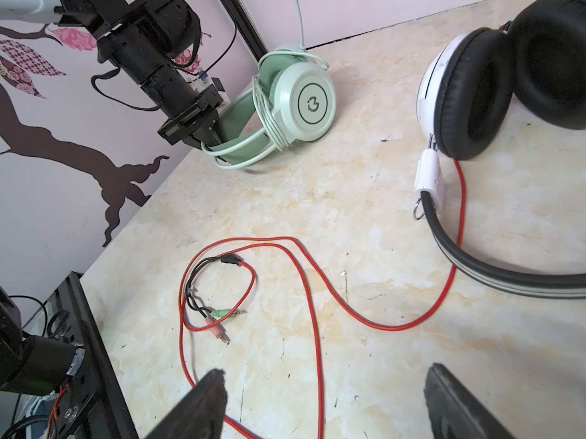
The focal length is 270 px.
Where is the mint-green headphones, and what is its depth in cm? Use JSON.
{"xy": [292, 93], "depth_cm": 36.8}
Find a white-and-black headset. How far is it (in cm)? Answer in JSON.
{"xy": [574, 55], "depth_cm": 19.4}
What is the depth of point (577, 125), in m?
0.228
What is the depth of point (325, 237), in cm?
30.8
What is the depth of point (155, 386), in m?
0.306
